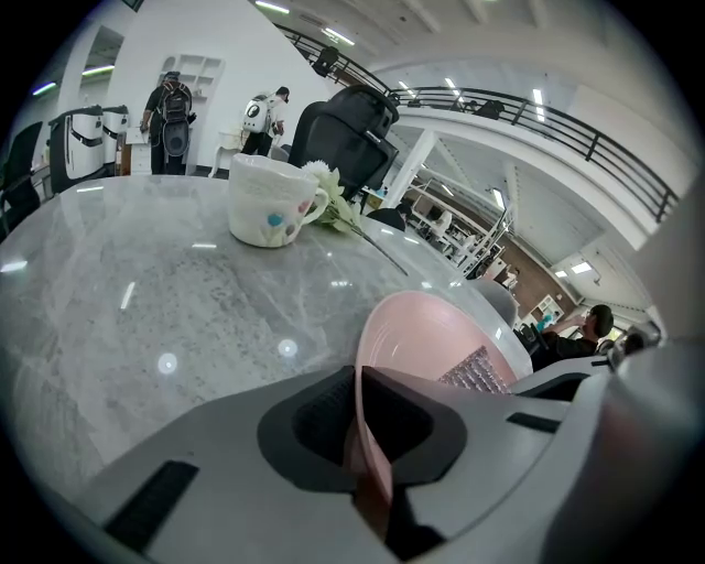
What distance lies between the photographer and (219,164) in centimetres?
214.0

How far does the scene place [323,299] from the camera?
16.5cm

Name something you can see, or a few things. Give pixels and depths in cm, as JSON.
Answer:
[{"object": "scrubber", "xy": [480, 370], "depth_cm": 8.2}]

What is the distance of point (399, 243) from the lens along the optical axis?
46.1 cm

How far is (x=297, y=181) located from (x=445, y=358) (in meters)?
0.244

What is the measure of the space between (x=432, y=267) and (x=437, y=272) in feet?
0.077

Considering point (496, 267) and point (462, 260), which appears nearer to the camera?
point (462, 260)

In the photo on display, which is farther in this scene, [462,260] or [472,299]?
[462,260]

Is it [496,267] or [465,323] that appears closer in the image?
[465,323]

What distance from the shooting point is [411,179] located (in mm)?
2998

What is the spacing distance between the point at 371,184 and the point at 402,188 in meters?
2.053

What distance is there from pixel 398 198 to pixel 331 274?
364.6 centimetres

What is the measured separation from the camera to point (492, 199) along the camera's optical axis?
3.270 metres

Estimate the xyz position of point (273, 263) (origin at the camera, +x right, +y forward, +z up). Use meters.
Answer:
(-0.088, 0.168, 0.022)

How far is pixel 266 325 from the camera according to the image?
11.6 centimetres

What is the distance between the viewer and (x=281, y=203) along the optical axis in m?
0.146

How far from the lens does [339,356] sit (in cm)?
12.6

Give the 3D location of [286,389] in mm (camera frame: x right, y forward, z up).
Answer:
(-35, 72, -53)
